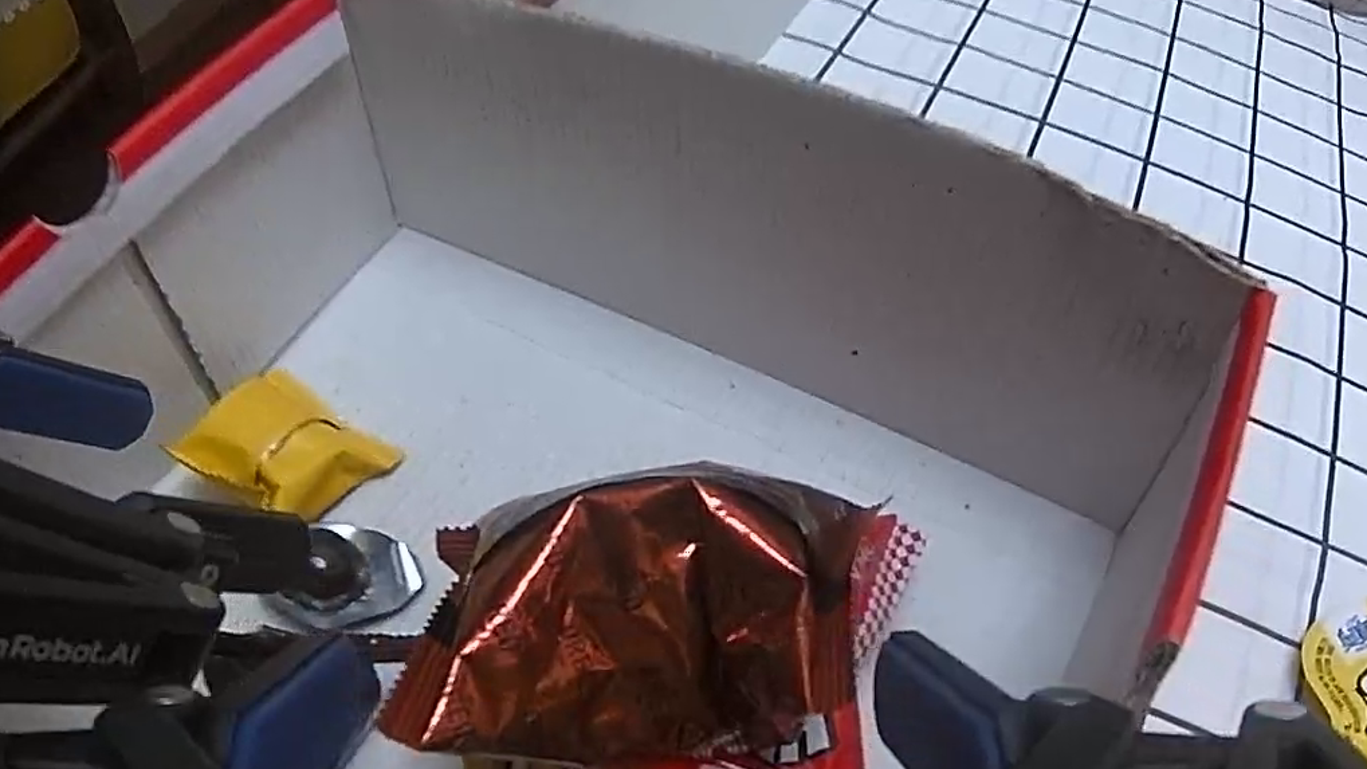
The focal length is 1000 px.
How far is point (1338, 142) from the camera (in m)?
0.372
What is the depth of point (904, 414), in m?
0.287
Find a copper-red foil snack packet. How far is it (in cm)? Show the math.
Pixel: (675, 611)
Endpoints: (610, 759), (634, 477)
Size in pixels = sqrt((634 - 610)^2 + (759 - 477)^2) = 283 px
Actual size: about 5.5 cm
Distance from the camera = focal length * actual size / size in pixels = 1000 * 5.5 / 283 = 19.4 cm
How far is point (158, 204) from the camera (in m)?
0.259
